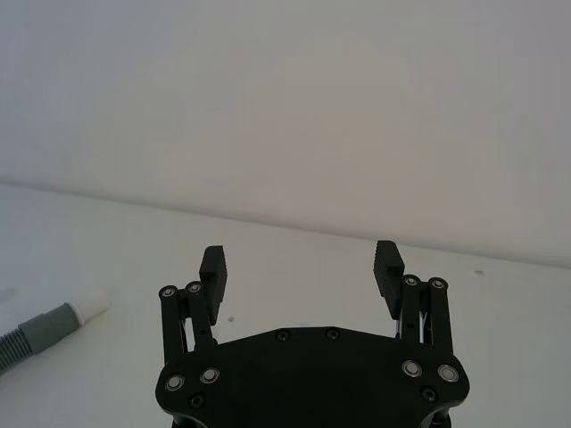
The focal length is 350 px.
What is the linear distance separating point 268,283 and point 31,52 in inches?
16.52

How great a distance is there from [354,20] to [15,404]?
1.352 ft

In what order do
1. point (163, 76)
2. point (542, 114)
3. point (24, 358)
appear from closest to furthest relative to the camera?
point (24, 358) → point (542, 114) → point (163, 76)

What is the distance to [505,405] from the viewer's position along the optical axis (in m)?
0.247

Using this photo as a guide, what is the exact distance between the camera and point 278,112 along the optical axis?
1.290ft

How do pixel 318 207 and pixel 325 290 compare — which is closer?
pixel 325 290

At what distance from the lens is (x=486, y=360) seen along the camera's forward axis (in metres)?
0.277

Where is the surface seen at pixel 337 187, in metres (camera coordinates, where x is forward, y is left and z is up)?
(0.417, -0.060, 0.031)

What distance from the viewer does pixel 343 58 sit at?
0.350m

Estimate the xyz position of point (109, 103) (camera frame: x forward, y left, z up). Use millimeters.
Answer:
(452, 231, 143)

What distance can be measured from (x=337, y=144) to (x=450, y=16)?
0.517ft

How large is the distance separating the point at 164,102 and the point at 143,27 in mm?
83

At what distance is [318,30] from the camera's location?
346 mm

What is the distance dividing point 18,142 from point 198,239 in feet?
1.146

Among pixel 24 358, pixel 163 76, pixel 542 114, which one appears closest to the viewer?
pixel 24 358

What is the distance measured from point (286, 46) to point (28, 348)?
1.141 ft

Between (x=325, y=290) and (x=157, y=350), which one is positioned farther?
(x=325, y=290)

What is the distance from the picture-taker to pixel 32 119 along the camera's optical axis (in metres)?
0.490

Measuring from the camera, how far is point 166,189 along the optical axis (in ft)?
1.614

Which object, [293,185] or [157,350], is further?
[293,185]

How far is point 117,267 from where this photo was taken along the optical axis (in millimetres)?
354

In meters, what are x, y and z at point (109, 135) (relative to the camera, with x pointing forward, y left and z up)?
(0.477, 0.244, 0.107)

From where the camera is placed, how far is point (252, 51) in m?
0.368
